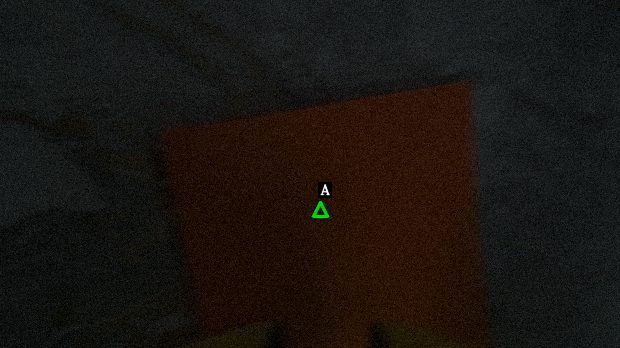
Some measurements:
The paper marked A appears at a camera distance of four inches.
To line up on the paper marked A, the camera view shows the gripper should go up.
